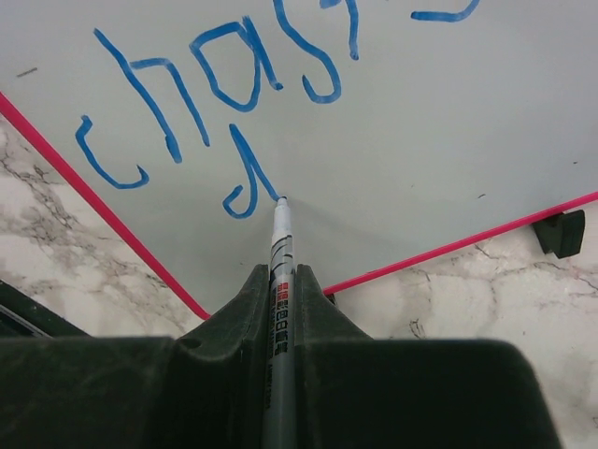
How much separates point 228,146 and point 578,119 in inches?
7.03

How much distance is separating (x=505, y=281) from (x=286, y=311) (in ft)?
0.629

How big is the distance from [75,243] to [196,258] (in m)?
0.162

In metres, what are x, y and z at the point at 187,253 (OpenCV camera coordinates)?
(-0.066, 0.016, 0.212)

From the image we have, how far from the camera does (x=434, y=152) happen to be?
189 mm

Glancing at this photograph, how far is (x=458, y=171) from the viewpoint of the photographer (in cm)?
19.8

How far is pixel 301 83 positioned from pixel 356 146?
0.042 meters

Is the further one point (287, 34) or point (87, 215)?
point (87, 215)

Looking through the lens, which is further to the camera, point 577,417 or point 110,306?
point 110,306

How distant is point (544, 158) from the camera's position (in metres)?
0.199

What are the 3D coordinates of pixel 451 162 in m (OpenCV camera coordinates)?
(0.080, -0.034, 0.194)

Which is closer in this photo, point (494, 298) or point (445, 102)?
point (445, 102)

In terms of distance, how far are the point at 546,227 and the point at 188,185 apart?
8.27 inches

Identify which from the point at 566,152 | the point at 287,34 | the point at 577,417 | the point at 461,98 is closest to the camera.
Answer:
the point at 287,34

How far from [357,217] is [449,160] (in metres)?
0.058

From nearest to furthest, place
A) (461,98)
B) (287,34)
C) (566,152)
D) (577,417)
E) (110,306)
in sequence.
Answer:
(287,34)
(461,98)
(566,152)
(577,417)
(110,306)

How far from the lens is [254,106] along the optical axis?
0.541 feet

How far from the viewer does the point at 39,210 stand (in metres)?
0.320

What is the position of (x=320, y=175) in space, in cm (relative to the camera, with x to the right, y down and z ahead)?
(1.0, -2.7, 19.1)

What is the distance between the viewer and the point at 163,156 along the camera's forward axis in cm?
17.5

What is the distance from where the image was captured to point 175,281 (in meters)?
0.223

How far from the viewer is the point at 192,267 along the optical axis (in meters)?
0.219

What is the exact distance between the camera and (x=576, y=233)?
20.9cm
